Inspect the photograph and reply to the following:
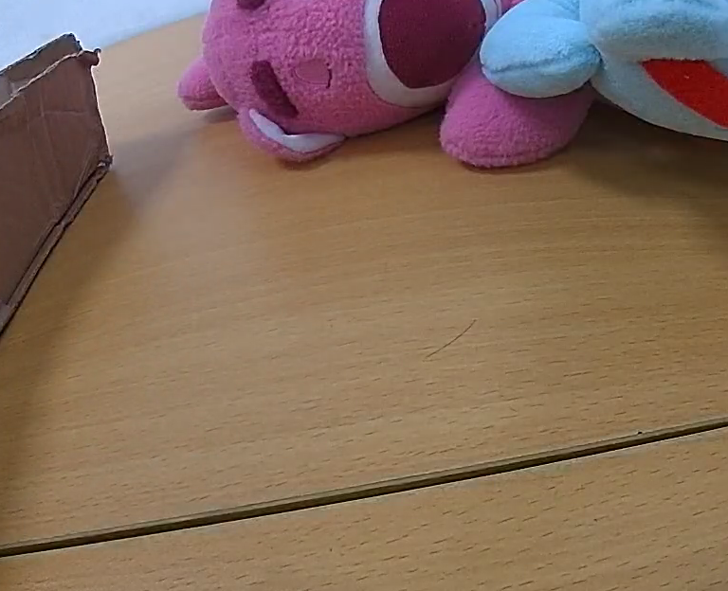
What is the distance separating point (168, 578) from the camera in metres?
0.121

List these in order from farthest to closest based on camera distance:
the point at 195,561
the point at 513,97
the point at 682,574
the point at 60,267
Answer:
the point at 60,267 → the point at 513,97 → the point at 195,561 → the point at 682,574

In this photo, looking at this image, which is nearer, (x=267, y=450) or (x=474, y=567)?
(x=474, y=567)

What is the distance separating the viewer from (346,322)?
0.174 m

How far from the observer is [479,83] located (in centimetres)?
22.5

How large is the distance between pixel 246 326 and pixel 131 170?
17.8 cm

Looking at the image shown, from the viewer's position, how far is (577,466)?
12.2cm

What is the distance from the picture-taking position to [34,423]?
172mm

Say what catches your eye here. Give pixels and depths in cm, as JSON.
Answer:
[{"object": "wooden bench", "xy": [495, 365], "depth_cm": 15.0}]

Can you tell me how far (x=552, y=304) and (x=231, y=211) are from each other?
140 millimetres

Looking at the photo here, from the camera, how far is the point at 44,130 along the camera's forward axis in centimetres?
26.9

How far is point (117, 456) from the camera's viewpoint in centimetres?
15.3

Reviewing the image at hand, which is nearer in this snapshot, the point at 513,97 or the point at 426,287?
the point at 426,287

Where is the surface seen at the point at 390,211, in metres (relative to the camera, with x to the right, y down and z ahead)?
(0.009, -0.031, 0.218)

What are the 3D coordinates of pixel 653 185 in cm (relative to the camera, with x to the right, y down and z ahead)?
(11.0, -4.8, 20.9)

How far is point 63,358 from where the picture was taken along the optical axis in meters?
0.194

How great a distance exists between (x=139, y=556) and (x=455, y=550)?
7.8cm

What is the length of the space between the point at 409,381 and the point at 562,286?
57 mm
